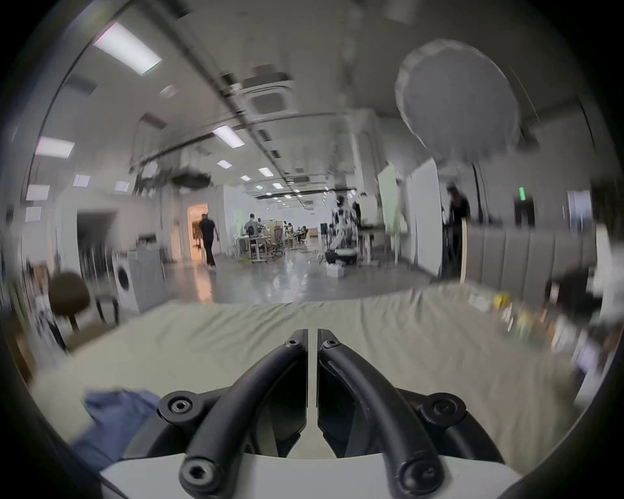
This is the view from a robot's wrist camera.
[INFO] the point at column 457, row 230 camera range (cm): 303.4
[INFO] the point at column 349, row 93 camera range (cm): 354.3
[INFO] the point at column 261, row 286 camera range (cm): 310.0
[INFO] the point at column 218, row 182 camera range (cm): 650.6
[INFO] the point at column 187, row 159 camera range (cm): 557.2
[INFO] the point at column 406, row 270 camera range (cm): 319.5
